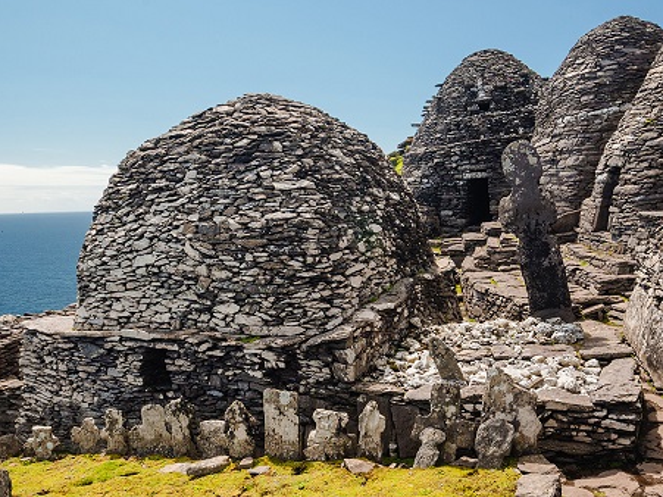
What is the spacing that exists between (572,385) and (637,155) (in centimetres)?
902

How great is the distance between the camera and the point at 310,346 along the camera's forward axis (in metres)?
8.40

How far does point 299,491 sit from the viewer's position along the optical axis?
6120 mm

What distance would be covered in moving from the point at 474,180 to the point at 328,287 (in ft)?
42.3

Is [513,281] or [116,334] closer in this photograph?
[116,334]

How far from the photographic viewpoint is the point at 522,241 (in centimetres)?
1012

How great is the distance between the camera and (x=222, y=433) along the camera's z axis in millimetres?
7754

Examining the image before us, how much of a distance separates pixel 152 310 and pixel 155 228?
137 cm

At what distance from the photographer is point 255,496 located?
6158mm

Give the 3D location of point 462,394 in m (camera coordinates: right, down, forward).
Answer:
(1.71, 1.90, 7.10)

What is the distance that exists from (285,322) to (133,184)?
3.88 meters

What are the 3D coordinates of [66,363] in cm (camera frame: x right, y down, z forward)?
(-443, 204, 1020)

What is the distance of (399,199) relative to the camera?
11625mm

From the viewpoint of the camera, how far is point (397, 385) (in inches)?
314

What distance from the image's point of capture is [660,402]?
7.80m

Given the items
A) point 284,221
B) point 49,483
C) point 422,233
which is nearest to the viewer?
point 49,483

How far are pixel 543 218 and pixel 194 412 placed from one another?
676cm

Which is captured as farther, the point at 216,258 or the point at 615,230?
the point at 615,230

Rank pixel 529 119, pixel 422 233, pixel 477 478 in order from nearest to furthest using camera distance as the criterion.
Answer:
1. pixel 477 478
2. pixel 422 233
3. pixel 529 119

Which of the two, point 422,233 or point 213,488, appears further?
point 422,233

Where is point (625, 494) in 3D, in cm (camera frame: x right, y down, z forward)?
(328, 273, 574)

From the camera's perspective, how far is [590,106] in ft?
55.8

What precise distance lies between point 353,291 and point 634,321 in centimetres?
524
